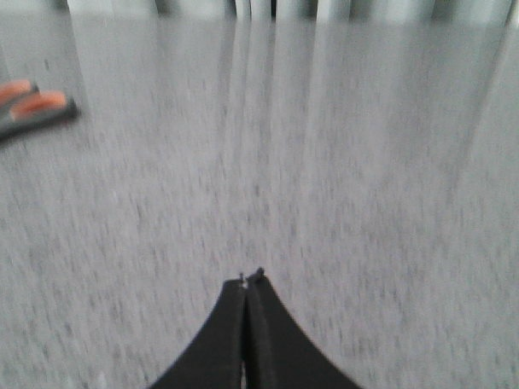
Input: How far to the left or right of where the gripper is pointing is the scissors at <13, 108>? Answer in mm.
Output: left: 179
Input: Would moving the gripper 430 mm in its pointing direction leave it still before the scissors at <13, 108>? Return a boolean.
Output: false
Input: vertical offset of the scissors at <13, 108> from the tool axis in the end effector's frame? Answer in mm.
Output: up: 20
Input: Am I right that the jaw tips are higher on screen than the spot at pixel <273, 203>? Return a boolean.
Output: false
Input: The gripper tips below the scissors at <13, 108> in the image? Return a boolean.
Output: true
